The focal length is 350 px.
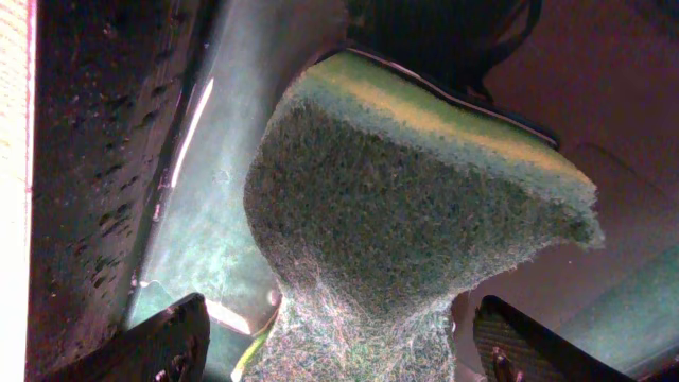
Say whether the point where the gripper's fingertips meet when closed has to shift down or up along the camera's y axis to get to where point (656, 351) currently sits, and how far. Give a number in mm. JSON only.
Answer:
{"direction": "down", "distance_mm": 20}

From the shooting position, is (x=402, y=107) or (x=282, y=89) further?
(x=282, y=89)

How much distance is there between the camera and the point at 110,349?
6.2cm

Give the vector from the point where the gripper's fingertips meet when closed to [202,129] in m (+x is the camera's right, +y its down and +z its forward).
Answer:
(-0.040, -0.052, 0.004)

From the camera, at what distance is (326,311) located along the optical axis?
0.301 feet

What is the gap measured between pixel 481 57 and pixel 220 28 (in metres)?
0.063

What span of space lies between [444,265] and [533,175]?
0.025 metres

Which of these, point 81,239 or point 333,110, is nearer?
point 333,110

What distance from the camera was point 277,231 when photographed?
0.082m

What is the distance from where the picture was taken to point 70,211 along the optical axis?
0.078m

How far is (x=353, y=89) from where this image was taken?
0.225ft

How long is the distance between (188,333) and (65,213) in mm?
39

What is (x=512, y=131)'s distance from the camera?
0.083 meters

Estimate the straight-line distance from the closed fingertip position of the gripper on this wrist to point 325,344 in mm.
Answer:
13

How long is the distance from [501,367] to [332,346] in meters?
0.045

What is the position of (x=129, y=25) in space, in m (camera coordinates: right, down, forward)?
(-0.039, -0.030, 0.062)

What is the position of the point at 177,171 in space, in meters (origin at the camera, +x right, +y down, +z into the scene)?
(-0.051, -0.006, 0.107)

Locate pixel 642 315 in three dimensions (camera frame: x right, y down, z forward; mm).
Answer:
(96, 40, 109)

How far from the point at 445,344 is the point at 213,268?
84mm

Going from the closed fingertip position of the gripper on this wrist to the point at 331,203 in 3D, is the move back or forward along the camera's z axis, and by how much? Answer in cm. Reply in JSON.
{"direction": "back", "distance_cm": 2.2}

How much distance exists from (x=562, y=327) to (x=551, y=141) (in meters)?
0.070

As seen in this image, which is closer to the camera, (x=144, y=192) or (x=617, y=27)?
(x=617, y=27)

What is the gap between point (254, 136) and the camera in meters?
0.098

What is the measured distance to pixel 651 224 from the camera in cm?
9.4

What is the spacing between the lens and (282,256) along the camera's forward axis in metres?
0.086
